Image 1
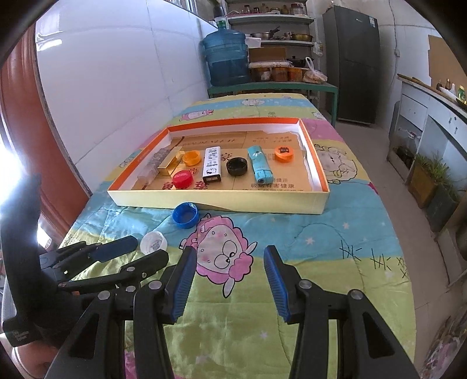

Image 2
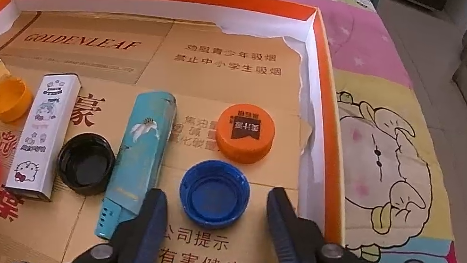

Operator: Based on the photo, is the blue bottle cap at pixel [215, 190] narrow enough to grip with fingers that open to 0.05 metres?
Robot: Yes.
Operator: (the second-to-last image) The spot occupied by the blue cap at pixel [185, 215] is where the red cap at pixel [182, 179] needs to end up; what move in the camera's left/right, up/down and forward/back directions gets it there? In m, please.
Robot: 0.016 metres to the right; 0.048 metres down; 0.040 metres back.
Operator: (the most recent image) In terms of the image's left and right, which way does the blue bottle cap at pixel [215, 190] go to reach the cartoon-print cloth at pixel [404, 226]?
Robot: Right.
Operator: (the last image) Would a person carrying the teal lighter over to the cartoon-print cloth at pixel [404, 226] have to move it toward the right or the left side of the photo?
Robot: Right.
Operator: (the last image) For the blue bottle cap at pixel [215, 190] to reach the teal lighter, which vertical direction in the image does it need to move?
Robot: Up.
